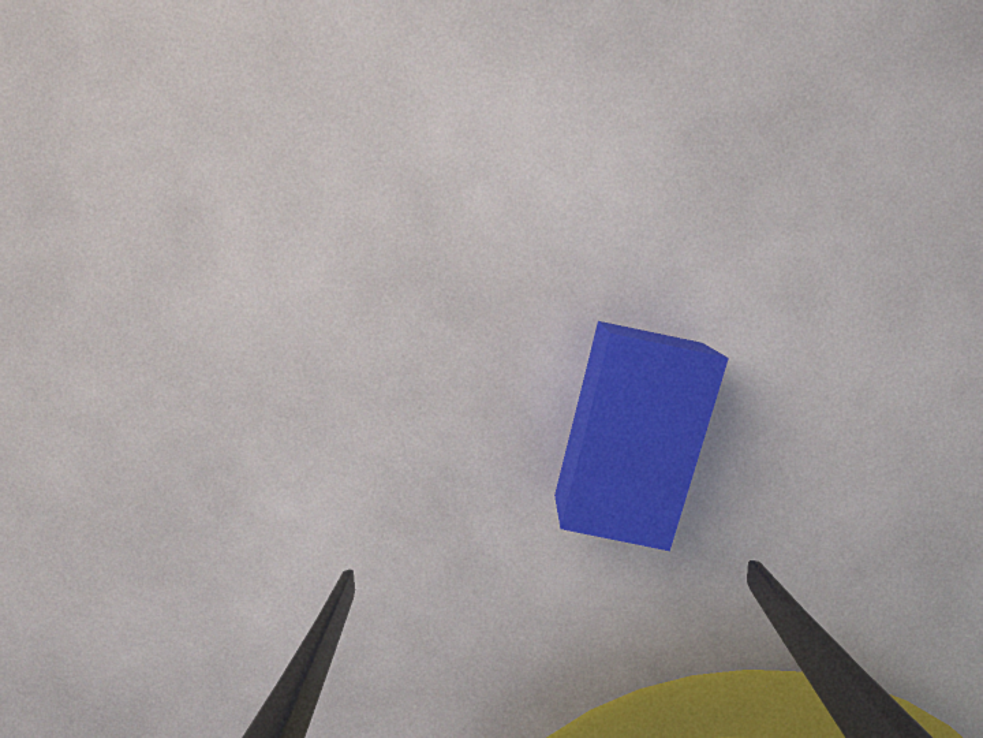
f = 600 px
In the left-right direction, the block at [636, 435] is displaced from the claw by 1 inch right.
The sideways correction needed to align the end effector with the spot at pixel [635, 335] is 1 inch right.
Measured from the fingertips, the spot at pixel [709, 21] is 6 inches away.
